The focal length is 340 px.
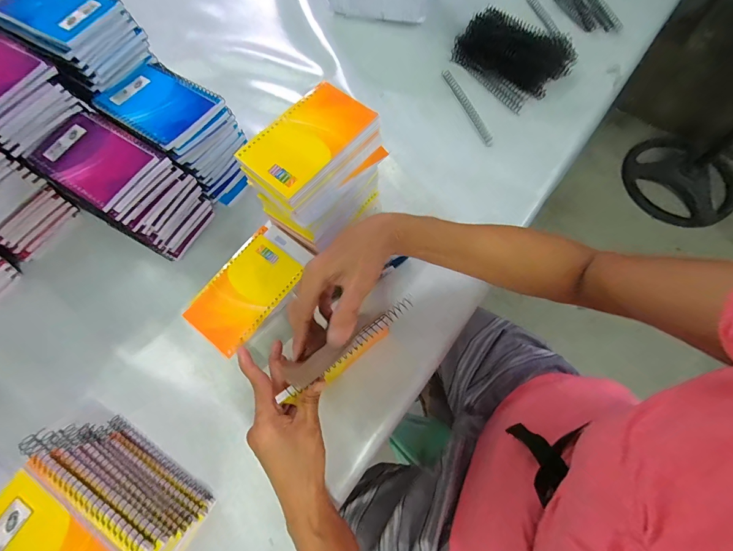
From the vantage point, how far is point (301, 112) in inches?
14.03

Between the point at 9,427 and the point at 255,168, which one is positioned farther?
the point at 9,427

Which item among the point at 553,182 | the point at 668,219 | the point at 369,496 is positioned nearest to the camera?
the point at 553,182

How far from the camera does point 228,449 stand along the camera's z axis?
1.233ft

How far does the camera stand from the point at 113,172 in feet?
1.253

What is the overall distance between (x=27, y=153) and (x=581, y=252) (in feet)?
2.041

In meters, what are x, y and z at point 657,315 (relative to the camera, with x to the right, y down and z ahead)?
(0.246, 0.033, 0.287)

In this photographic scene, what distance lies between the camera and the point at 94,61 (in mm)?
408

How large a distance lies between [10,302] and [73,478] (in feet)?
1.029

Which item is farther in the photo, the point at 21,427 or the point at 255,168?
the point at 21,427

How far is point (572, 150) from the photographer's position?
0.503 m

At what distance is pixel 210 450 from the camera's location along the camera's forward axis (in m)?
0.374

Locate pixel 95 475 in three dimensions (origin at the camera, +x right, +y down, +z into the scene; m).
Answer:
(-0.233, 0.173, 0.301)

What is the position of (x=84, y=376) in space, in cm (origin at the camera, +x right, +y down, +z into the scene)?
(-34.0, 12.2, 42.1)

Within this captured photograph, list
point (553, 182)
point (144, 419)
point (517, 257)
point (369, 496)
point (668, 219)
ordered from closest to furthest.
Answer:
point (517, 257) → point (144, 419) → point (553, 182) → point (369, 496) → point (668, 219)

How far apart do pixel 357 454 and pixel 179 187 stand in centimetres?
37.7

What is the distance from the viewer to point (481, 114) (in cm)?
51.9

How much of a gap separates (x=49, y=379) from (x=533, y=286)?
1.875 feet

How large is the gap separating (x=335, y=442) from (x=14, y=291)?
0.475 m

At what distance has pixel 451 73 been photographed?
1.822ft

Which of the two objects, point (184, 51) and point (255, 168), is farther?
point (184, 51)

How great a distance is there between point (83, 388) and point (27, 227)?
234 millimetres

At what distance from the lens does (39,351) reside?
1.426 feet
